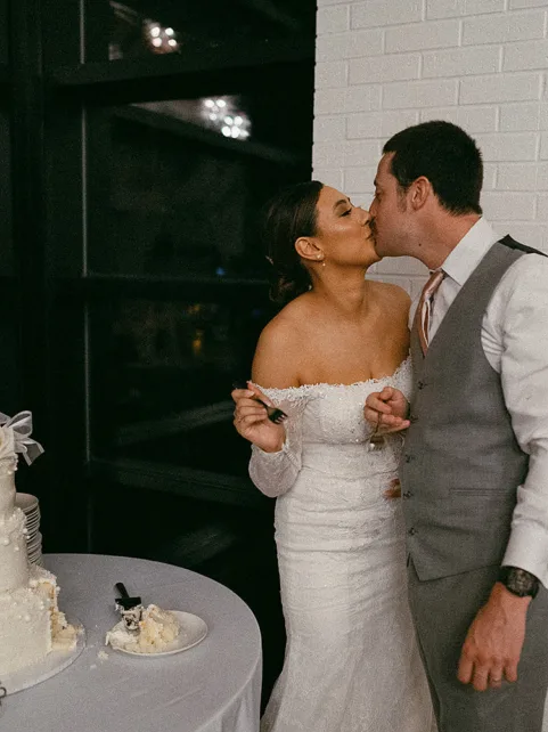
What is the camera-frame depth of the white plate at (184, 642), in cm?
156.2
